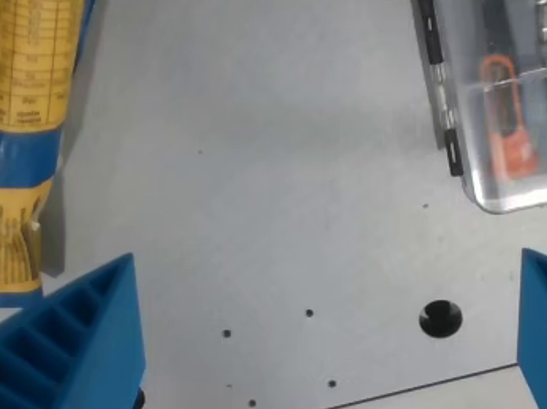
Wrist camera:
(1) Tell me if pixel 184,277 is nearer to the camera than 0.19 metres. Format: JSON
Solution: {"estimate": false}
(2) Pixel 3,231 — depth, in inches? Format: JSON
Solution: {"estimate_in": 14.0}
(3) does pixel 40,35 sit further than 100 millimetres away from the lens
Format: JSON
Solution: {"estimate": true}
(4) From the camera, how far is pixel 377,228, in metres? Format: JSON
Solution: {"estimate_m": 0.385}
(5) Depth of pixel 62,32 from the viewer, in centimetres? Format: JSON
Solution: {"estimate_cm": 32.9}
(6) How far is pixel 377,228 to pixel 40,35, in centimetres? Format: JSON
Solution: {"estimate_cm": 14.7}
